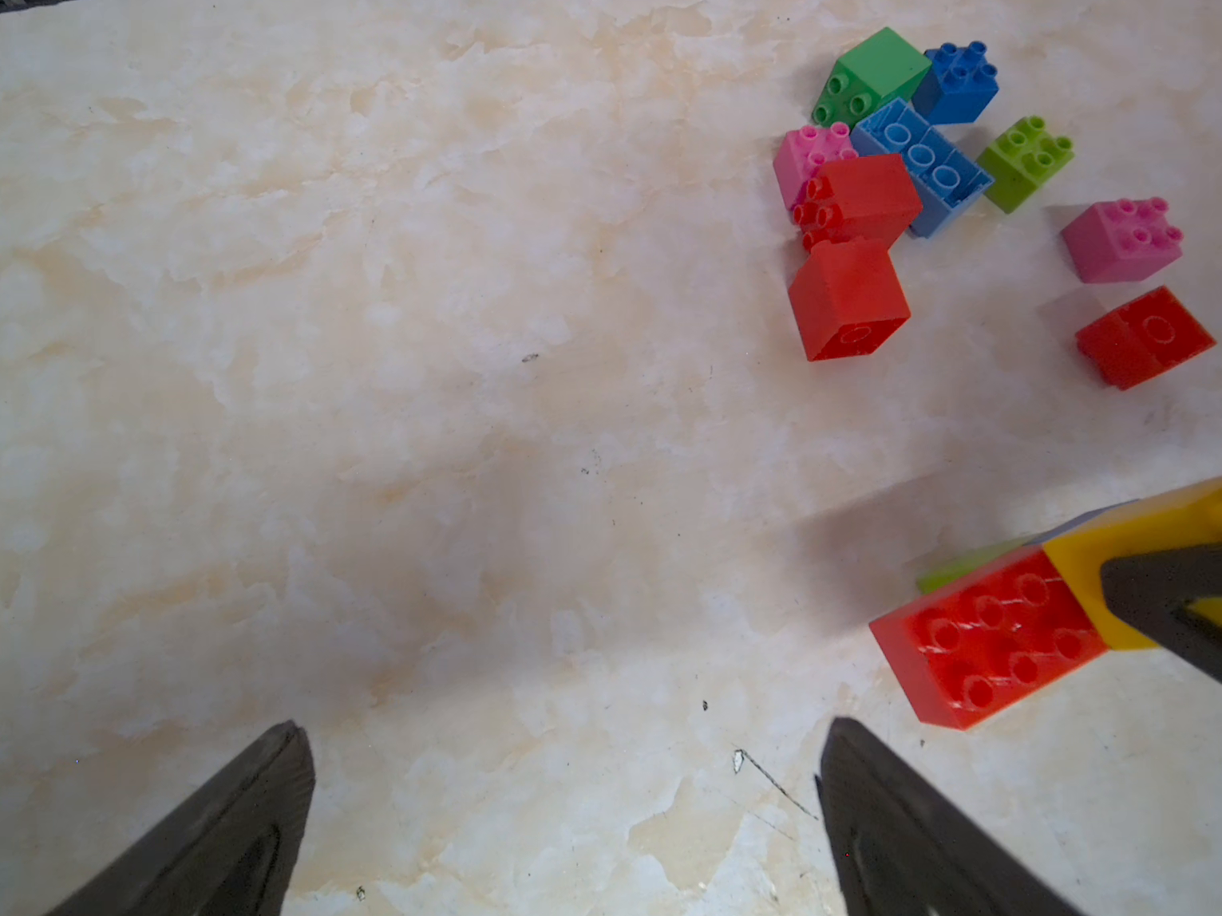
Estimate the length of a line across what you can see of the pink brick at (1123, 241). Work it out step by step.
Real span: about 3.8 cm
Edges: (1117, 200), (1129, 281)
Span in pixels = sqrt((1129 - 1117)^2 + (281 - 200)^2) = 82 px
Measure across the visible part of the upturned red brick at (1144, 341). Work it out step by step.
Real span: about 3.2 cm
Edges: (1125, 304), (1161, 372)
Span in pixels = sqrt((1161 - 1125)^2 + (372 - 304)^2) = 77 px
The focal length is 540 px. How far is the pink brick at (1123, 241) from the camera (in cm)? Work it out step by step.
Distance = focal length * real span / span in pixels = 540 * 3.8 / 82 = 25.0 cm
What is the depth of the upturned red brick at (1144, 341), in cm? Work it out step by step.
Distance = focal length * real span / span in pixels = 540 * 3.2 / 77 = 22.4 cm
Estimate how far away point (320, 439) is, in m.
0.24
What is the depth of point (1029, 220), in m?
0.28
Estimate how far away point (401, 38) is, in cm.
32.0
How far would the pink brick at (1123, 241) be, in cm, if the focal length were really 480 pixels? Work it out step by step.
Distance = focal length * real span / span in pixels = 480 * 3.8 / 82 = 22.2 cm
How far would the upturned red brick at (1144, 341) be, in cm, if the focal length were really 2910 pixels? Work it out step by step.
Distance = focal length * real span / span in pixels = 2910 * 3.2 / 77 = 120.9 cm
